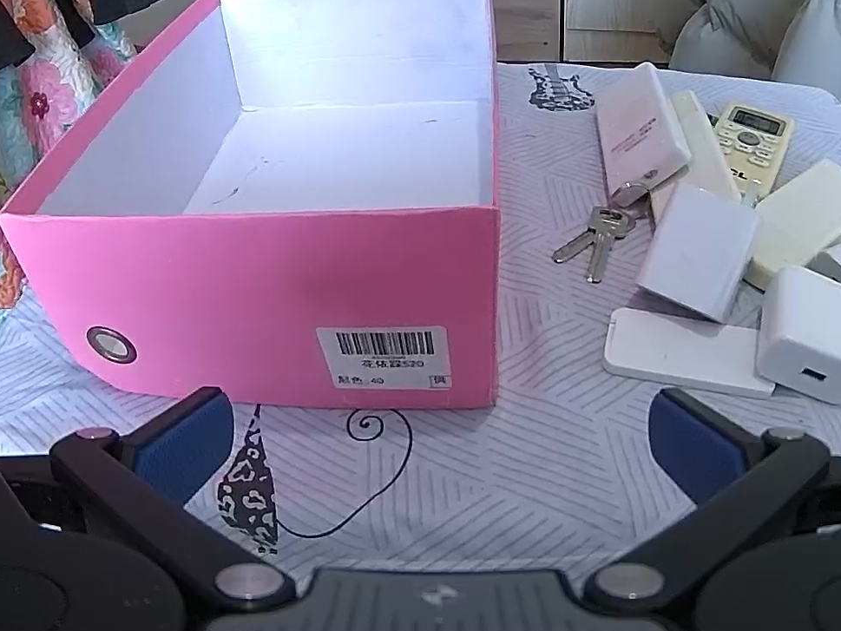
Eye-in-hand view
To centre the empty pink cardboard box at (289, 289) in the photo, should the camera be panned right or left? Left
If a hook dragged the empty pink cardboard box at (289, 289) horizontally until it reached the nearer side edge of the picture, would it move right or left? Left
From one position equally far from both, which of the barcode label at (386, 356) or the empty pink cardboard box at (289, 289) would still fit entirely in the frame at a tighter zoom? The barcode label
